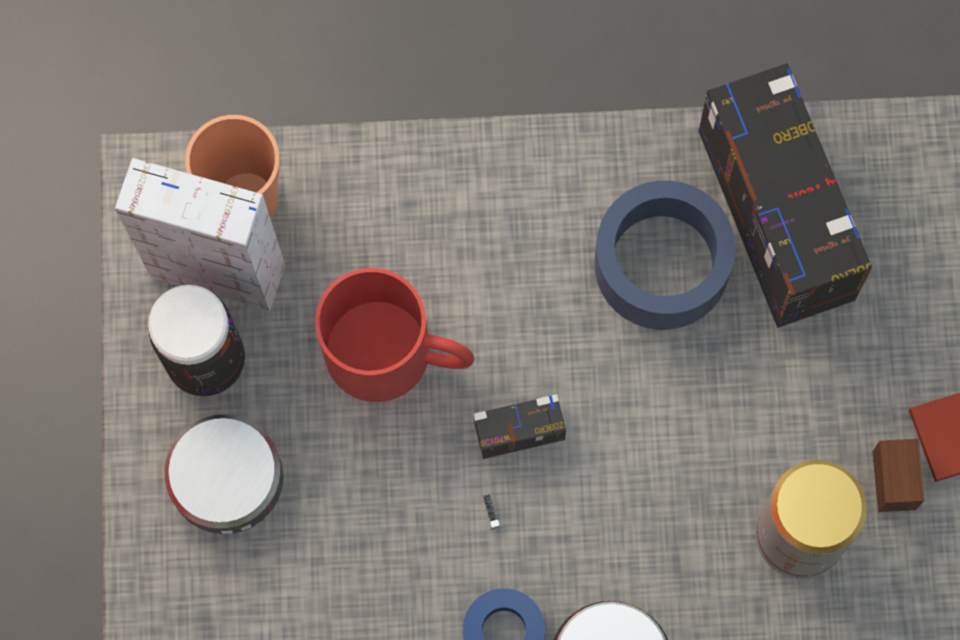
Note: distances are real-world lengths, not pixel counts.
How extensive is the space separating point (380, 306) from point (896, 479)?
0.41 m

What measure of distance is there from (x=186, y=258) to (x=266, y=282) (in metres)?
0.07

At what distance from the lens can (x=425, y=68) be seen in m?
2.68

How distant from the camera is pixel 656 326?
6.119 ft

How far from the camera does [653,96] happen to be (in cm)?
267.1

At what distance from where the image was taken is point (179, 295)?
1.77m

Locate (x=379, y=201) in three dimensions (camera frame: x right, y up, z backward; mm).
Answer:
(-77, 91, -1902)

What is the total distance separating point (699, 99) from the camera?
8.758 feet

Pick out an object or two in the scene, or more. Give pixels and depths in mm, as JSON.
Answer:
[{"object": "can", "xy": [223, 474], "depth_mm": 1814}, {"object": "box", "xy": [520, 426], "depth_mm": 1820}]

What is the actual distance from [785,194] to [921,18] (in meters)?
0.95

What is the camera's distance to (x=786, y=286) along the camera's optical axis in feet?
5.86

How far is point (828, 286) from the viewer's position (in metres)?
1.80

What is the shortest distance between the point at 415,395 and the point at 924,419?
0.38 m

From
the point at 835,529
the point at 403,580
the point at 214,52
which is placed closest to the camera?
the point at 835,529

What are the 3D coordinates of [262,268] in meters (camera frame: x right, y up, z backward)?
(-0.157, 0.037, -1.798)

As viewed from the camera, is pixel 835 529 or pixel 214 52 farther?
pixel 214 52

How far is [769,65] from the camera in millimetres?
2678
